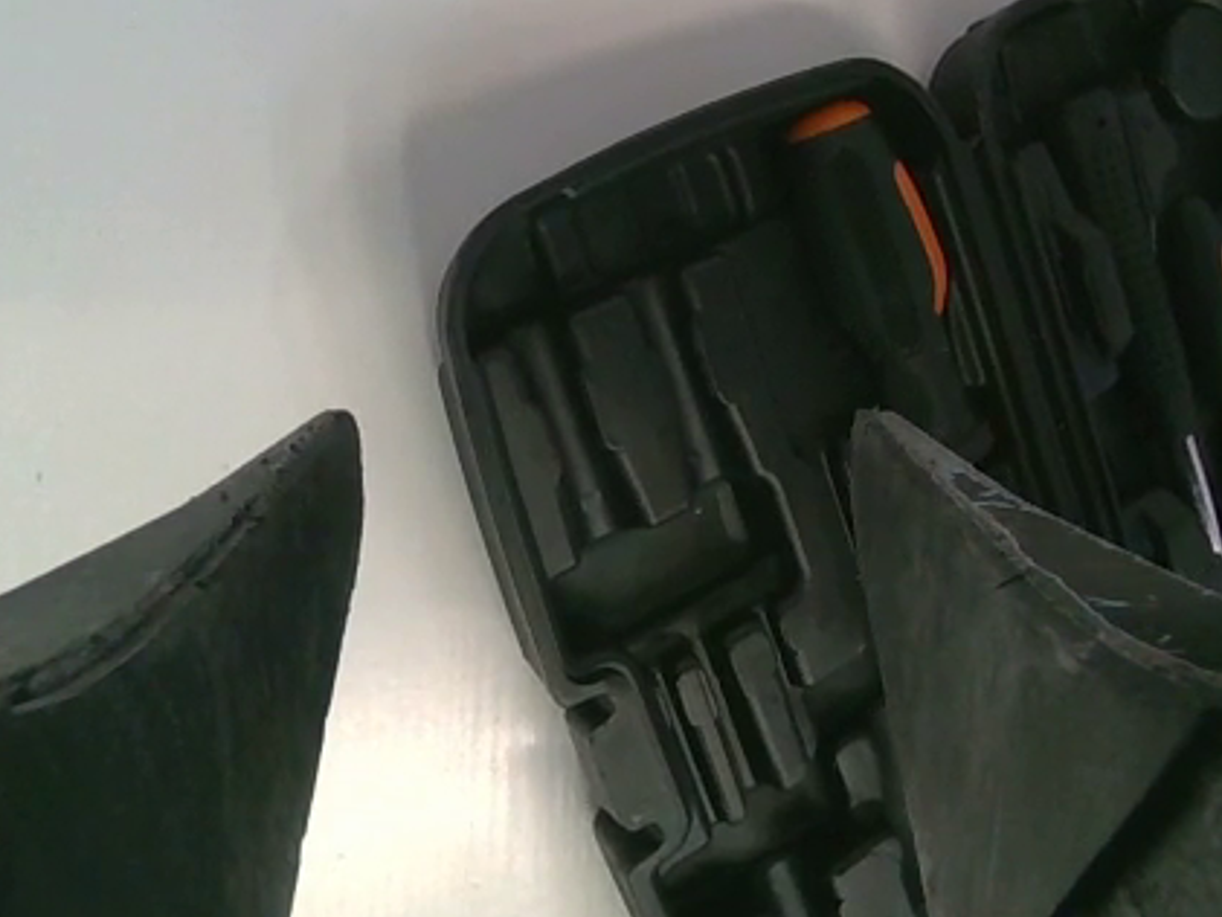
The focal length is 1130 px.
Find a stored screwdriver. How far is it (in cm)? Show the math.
Location: (875, 239)
Endpoints: (830, 306), (948, 265)
Apparent size = √((948 - 830)² + (306 - 265)²) = 125 px
Actual size ≈ 3.2 cm
Distance = focal length · actual size / apparent size = 1130 · 3.2 / 125 = 28.9 cm
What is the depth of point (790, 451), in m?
0.28
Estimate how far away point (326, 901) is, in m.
0.25
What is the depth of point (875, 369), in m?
0.29
